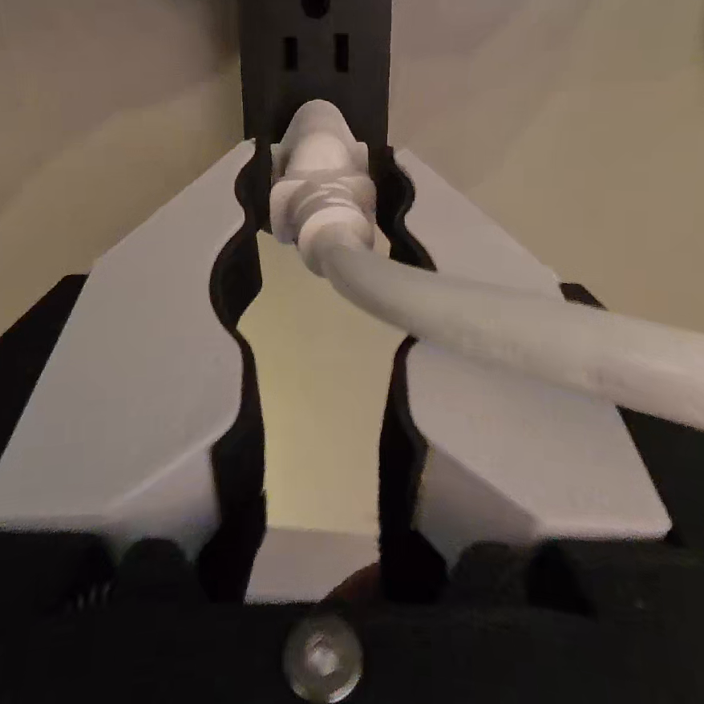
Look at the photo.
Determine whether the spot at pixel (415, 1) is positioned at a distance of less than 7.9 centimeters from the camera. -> no
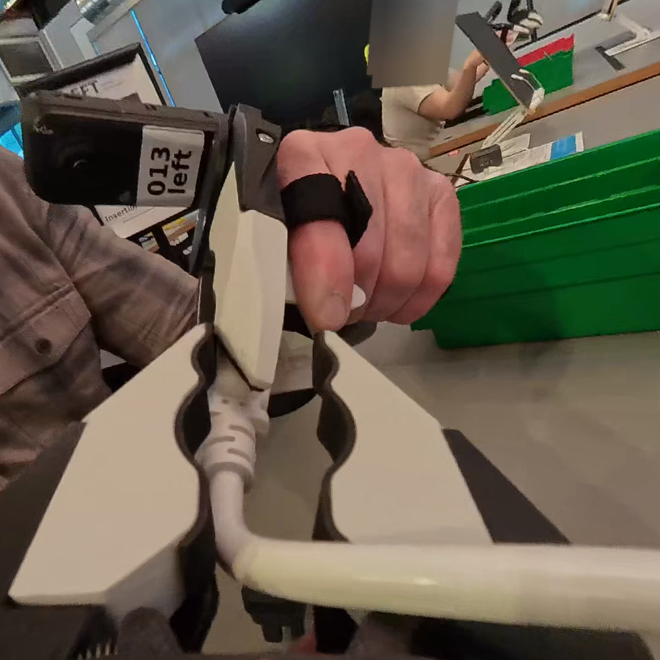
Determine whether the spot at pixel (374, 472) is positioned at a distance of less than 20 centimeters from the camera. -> yes
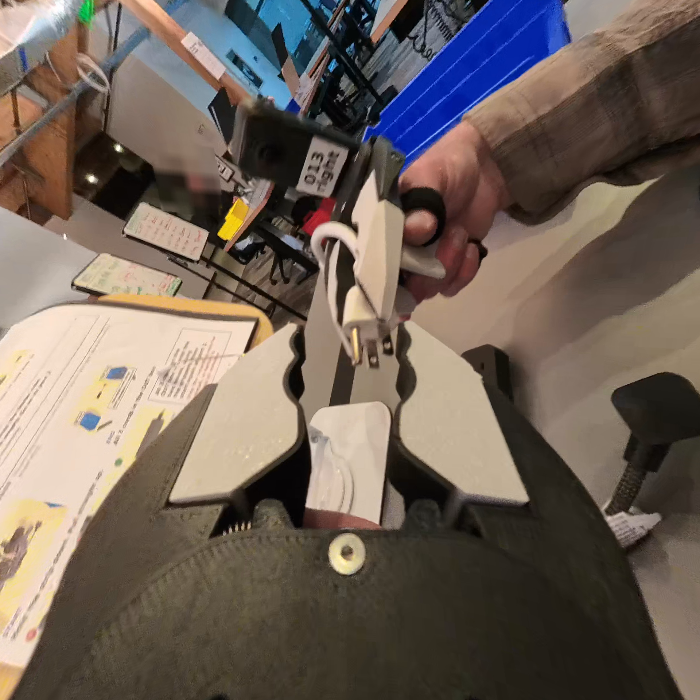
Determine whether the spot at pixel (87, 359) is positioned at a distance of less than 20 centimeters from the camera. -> no
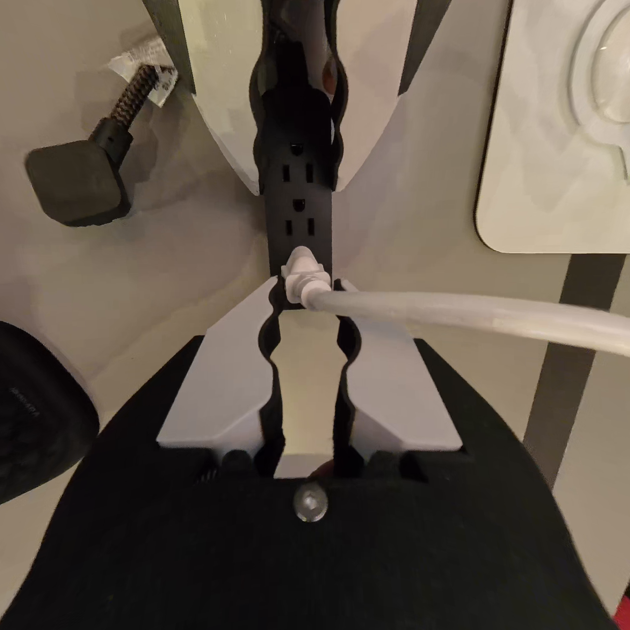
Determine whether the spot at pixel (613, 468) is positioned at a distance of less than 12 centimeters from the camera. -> no
